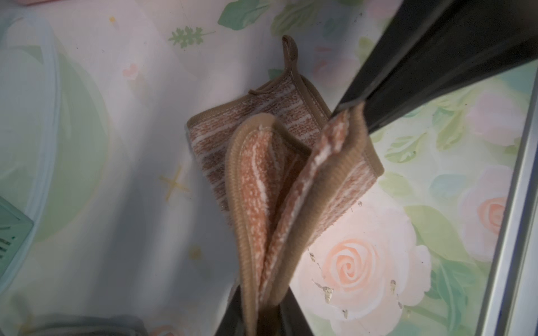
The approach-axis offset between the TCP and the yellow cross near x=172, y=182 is 0.090 metres.
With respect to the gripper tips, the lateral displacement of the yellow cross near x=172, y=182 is 0.085 metres left.
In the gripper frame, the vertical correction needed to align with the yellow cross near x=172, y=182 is 0.004 metres up.
